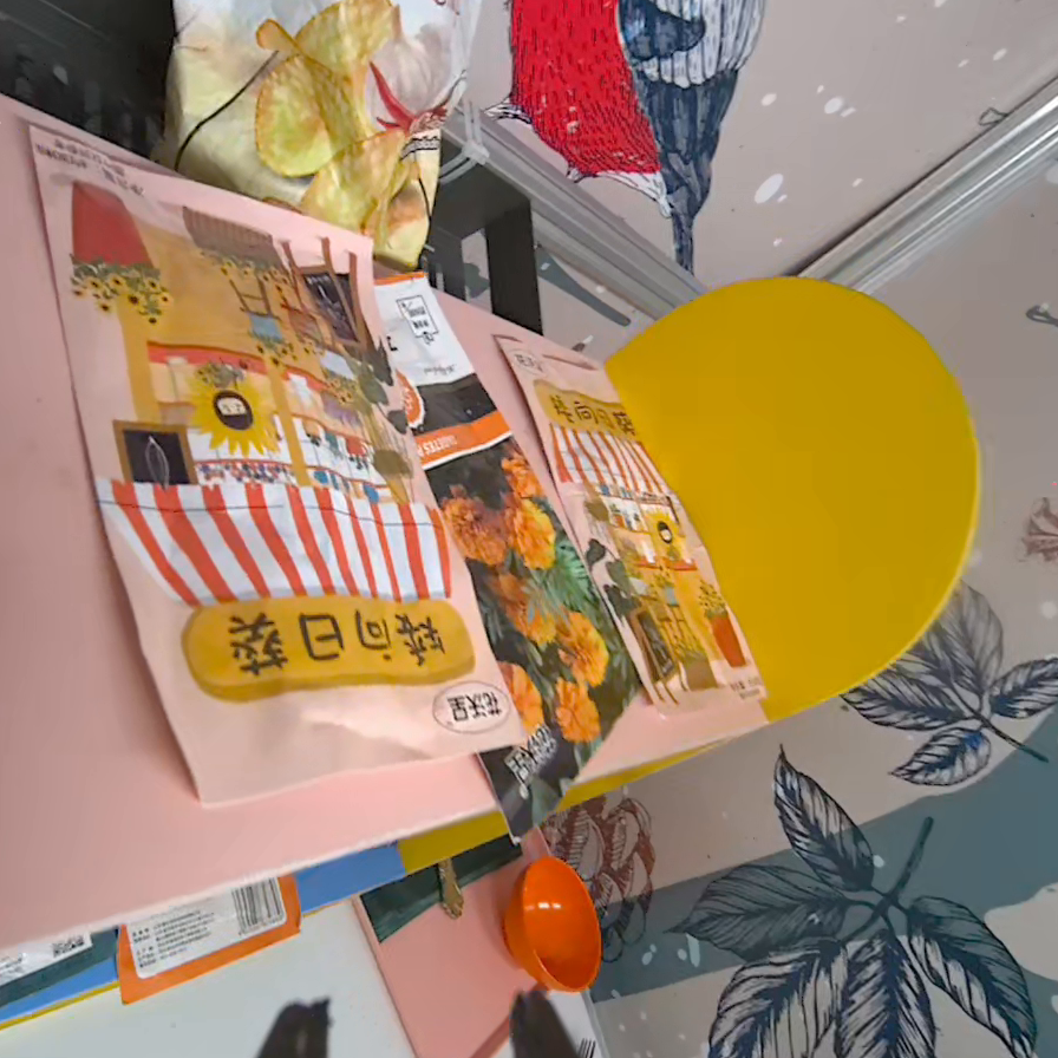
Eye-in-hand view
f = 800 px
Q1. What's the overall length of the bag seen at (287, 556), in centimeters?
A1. around 17.5 centimeters

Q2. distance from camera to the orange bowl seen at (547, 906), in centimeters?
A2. Its depth is about 77.4 centimeters.

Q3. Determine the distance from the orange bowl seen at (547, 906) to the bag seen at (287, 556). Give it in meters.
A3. Roughly 0.670 meters.

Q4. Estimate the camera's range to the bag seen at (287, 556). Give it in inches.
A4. It's about 7.8 inches away.

